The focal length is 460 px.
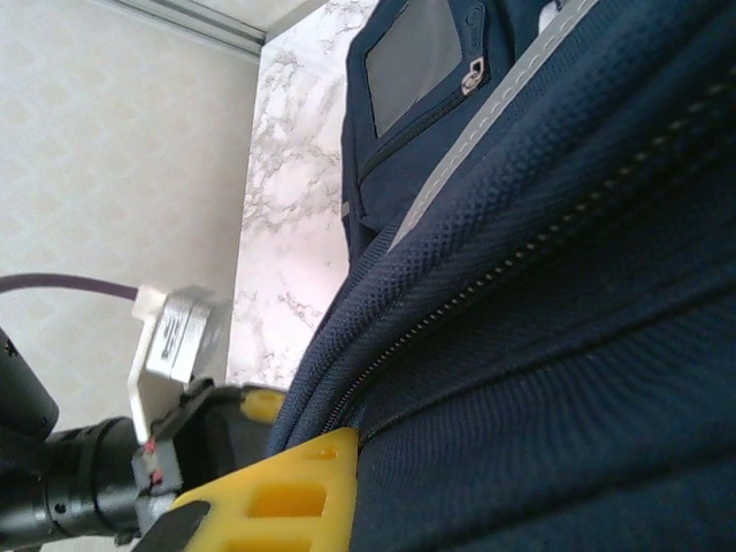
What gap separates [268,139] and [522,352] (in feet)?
1.881

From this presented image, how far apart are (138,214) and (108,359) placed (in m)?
0.201

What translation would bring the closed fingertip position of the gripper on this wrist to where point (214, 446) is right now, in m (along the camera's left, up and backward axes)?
(0.077, -0.047, -0.131)

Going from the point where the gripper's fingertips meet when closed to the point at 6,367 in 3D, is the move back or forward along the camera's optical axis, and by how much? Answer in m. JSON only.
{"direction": "forward", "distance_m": 0.113}

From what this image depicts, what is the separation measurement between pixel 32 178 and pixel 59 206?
1.58 inches

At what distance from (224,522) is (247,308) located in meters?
0.560

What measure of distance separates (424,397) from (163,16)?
0.683m

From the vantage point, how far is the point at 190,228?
654 mm

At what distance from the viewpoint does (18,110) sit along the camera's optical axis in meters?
0.520

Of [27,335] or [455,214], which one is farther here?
[27,335]

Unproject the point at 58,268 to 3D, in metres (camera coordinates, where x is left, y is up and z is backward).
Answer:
(0.388, 0.014, -0.564)

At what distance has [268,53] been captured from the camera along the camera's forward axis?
601 millimetres

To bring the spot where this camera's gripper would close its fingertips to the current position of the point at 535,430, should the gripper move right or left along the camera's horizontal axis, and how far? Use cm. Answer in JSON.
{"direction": "right", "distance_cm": 2.0}

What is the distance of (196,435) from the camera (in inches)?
8.57

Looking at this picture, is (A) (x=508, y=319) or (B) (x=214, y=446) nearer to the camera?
(A) (x=508, y=319)

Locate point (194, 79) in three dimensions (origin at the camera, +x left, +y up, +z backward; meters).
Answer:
(0.243, 0.280, -0.631)

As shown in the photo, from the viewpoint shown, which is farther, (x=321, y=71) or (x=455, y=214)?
(x=321, y=71)

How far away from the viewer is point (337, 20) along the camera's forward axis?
0.464 m

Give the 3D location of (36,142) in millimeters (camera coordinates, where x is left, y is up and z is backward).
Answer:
(394, 163, -534)

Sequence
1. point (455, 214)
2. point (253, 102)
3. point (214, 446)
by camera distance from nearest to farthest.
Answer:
point (455, 214)
point (214, 446)
point (253, 102)

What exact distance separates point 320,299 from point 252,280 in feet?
0.576

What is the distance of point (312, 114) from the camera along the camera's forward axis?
0.494 metres

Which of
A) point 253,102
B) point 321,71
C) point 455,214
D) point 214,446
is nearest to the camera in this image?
point 455,214

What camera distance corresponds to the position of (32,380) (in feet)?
0.730

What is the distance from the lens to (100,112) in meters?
0.569

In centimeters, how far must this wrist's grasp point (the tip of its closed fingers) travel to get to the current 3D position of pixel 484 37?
22.7

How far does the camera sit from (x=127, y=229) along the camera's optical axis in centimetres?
60.5
